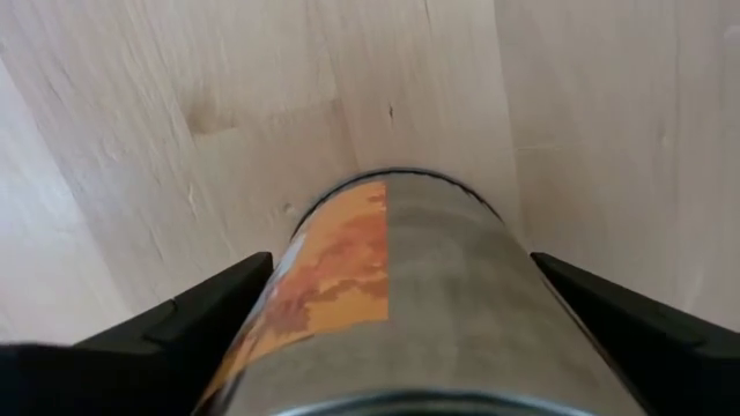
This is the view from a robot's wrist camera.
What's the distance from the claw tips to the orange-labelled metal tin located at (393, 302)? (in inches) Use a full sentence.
The straight-line distance between the gripper tips and the orange-labelled metal tin located at (393, 302) is 1.9 in.
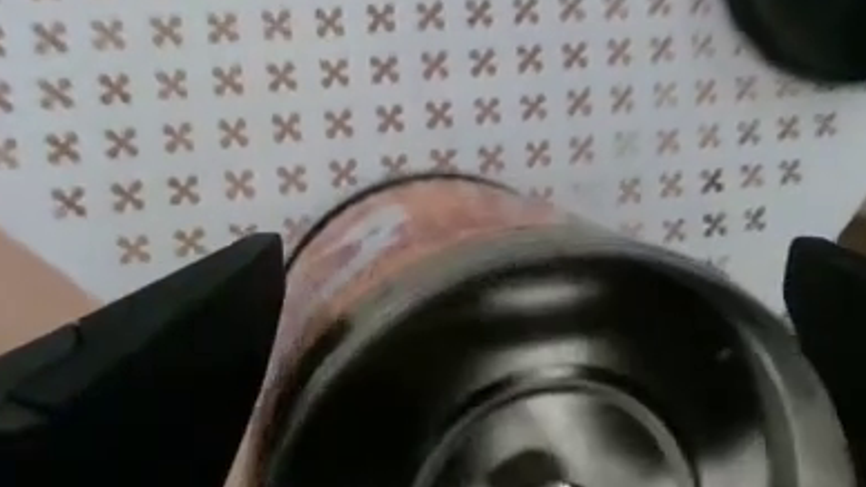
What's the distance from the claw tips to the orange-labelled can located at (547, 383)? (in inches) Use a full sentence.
The straight-line distance between the gripper tips and the orange-labelled can located at (547, 383) is 1.0 in.
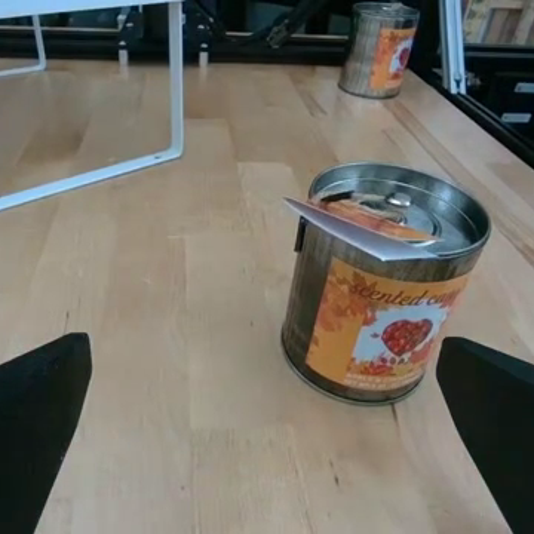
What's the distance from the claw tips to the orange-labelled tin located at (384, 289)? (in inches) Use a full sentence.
The straight-line distance between the gripper tips and the orange-labelled tin is 3.7 in.
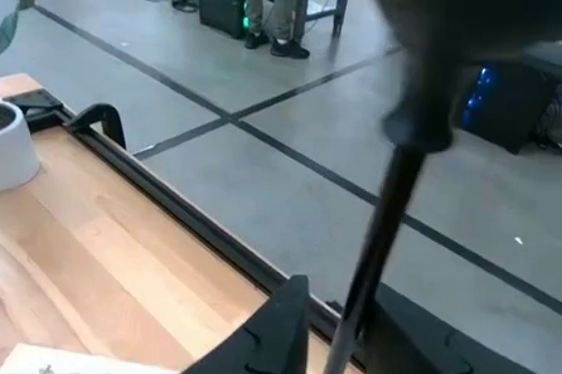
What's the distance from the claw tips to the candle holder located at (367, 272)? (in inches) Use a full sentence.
The straight-line distance between the gripper tips and the candle holder located at (367, 272) is 0.9 in.
